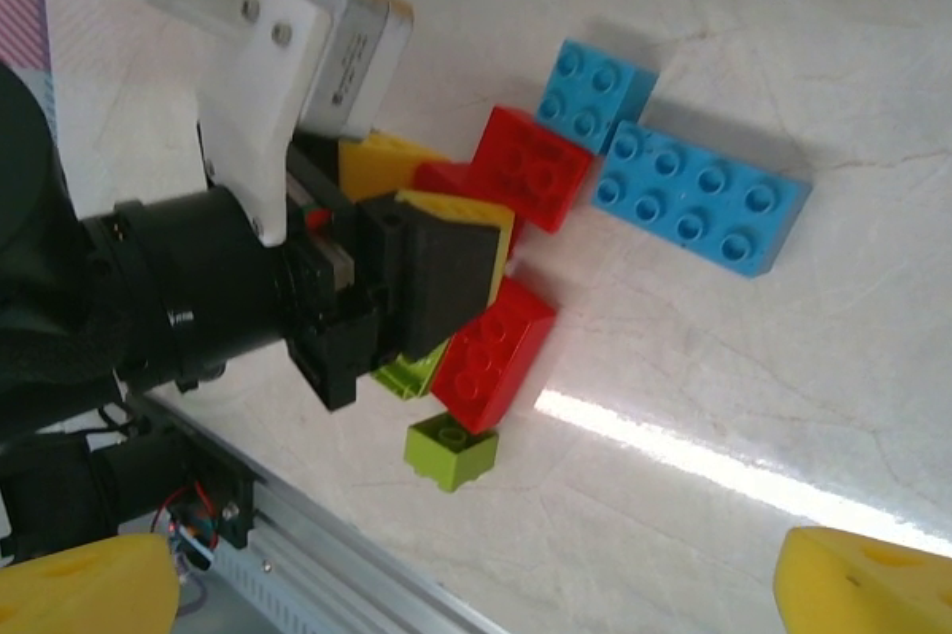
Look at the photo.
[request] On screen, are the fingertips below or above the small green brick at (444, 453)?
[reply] In the photo, the fingertips are below the small green brick at (444, 453).
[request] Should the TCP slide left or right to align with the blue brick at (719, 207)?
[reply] To grasp the blue brick at (719, 207), the jaws have to slide right.
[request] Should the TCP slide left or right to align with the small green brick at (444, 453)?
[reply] To grasp the small green brick at (444, 453), the jaws have to slide left.
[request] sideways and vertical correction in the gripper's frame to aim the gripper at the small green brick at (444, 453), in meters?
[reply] Aligning the claw with the small green brick at (444, 453) in the tool frame takes 0.011 m to the left and 0.103 m down.
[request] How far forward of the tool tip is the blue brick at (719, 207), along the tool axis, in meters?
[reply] The gripper's remaining advance to be level with the blue brick at (719, 207) is 0.129 m.
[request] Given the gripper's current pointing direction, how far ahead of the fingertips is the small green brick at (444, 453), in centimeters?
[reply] Along the gripper's pointing direction, the small green brick at (444, 453) lies ahead of the fingertips by 16.0 cm.
